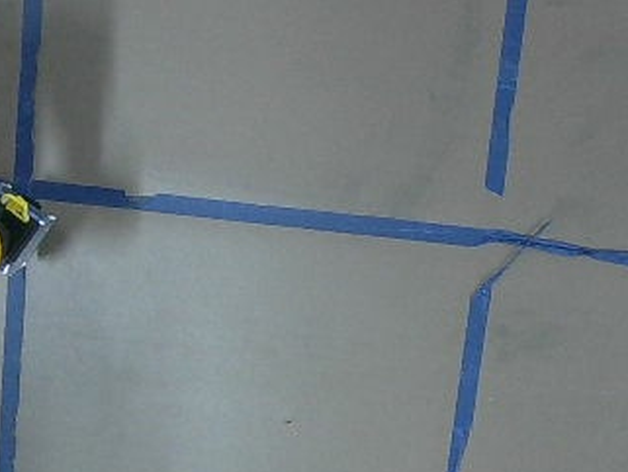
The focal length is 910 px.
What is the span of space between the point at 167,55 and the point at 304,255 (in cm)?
12.2

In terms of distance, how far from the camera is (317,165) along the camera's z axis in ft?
1.529

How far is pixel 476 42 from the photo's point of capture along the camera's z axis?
454 mm

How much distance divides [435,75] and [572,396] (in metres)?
0.179

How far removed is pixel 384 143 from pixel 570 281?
0.118 meters

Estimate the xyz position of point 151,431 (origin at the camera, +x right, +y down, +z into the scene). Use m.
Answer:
(-0.087, 0.105, 0.485)

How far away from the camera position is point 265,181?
469 mm

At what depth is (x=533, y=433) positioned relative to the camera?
1.530ft

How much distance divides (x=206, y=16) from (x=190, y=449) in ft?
0.738

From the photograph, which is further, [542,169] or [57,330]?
[57,330]

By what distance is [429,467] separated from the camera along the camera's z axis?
473 millimetres

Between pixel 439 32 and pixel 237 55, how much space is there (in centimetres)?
10.2

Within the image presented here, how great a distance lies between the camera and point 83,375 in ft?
1.595

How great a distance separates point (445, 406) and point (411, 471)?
39 mm

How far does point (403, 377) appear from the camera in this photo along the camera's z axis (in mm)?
470

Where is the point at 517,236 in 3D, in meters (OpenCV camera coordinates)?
(0.104, 0.000, 0.460)

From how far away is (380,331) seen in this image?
0.470 m

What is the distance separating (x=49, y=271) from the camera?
483 millimetres

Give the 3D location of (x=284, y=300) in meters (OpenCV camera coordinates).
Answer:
(-0.015, 0.034, 0.473)
